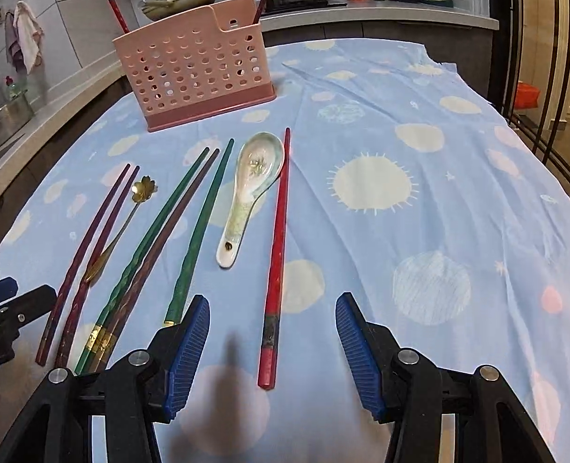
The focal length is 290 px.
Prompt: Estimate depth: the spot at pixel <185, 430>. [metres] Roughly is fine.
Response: about 0.11 metres

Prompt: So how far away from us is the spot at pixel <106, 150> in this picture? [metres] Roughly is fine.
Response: about 0.35 metres

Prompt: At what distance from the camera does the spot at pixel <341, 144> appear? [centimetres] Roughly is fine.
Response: about 25 centimetres

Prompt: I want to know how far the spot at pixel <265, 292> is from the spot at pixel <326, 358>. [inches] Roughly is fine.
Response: about 2 inches

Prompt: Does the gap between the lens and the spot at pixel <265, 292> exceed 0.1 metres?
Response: yep

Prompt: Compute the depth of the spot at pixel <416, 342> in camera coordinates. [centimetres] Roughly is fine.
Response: about 13 centimetres

